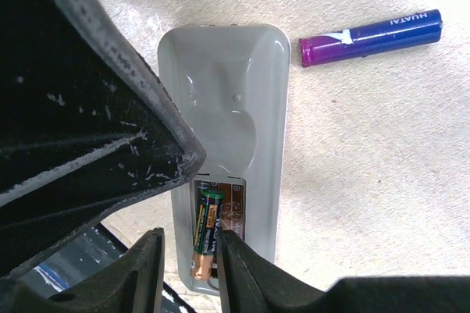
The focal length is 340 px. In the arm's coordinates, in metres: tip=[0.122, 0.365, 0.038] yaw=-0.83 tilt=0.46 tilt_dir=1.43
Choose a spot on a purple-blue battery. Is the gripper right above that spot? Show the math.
Purple-blue battery: at (408, 31)
Going straight down, the gripper lands at: (193, 223)
Offset right in the image ≈ 0.069 m
Offset up in the image ≈ 0.081 m
Image right, in the arm's axes = (cos(yaw), sin(yaw)) = (cos(-0.83), sin(-0.83)) = (0.675, -0.738)
Image up, in the arm's axes = (-sin(yaw), cos(yaw)) = (0.738, 0.675)
Move = offset right × image right + offset up × image up = 0.069 × (0.675, -0.738) + 0.081 × (0.738, 0.675) = (0.106, 0.004) m
Goal = tip + move = (0.122, 0.365) + (0.106, 0.004) = (0.228, 0.369) m
Length of the move = √(0.106² + 0.004²) = 0.106 m
Lined up (within 0.02 m)? 0.106 ≥ 0.02, so no
